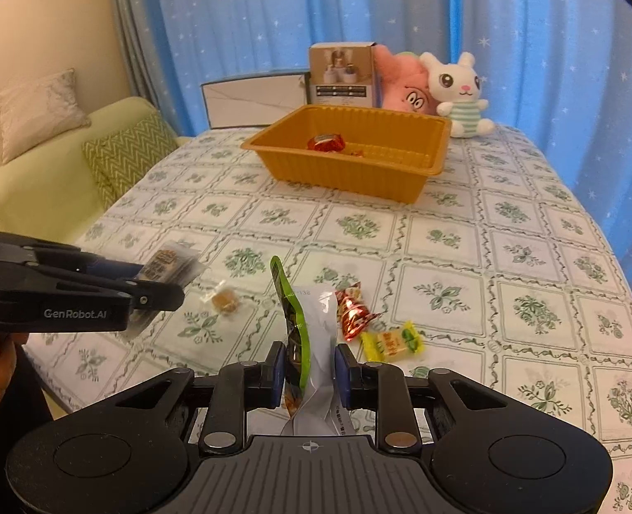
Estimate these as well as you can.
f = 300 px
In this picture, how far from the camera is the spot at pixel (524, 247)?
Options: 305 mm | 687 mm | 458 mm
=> 305 mm
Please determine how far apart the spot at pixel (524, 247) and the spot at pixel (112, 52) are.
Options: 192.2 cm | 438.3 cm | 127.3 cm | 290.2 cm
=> 192.2 cm
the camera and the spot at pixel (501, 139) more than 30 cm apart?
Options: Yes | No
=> Yes
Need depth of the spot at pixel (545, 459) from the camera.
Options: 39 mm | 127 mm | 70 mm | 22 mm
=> 39 mm
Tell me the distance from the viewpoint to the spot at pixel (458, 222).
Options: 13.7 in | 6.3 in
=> 13.7 in
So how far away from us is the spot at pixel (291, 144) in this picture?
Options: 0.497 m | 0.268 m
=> 0.497 m
